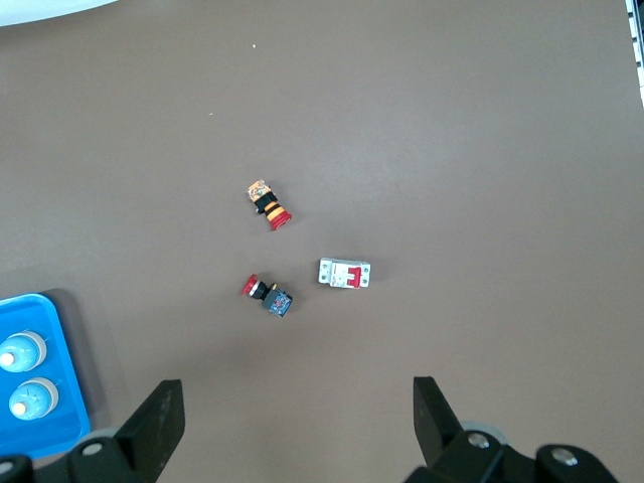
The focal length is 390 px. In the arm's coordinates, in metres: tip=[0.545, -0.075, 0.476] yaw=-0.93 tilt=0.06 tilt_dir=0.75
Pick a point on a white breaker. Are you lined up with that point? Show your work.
White breaker: at (345, 274)
Where the gripper would land: (316, 263)
Error right in the image ≈ 0.044 m
Error up in the image ≈ -0.010 m
Image right, in the arm's axes = (cos(yaw), sin(yaw)) = (cos(-0.93), sin(-0.93)) = (0.598, -0.802)
Image up, in the arm's axes = (-sin(yaw), cos(yaw)) = (0.802, 0.598)
Move = error right × image right + error up × image up = 0.044 × (0.598, -0.802) + (-0.010) × (0.802, 0.598) = (0.018, -0.041) m
New position = tip + move = (0.545, -0.075) + (0.018, -0.041) = (0.563, -0.116) m
Distance to move = √(0.018² + (-0.041)²) = 0.045 m
Lined up (within 0.02 m)? 0.045 ≥ 0.02, so no
